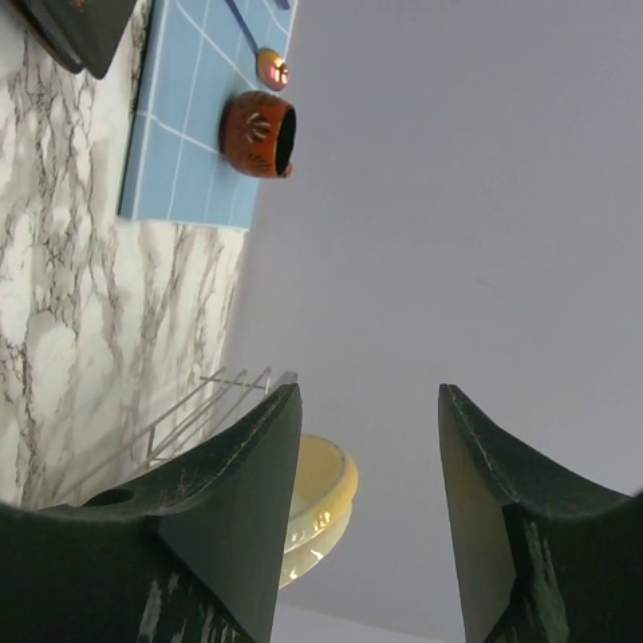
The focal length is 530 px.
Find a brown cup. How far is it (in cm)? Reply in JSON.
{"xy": [259, 121], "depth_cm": 49.1}
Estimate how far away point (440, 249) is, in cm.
69.1
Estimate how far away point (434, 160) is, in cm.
67.6
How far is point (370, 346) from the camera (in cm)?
71.6
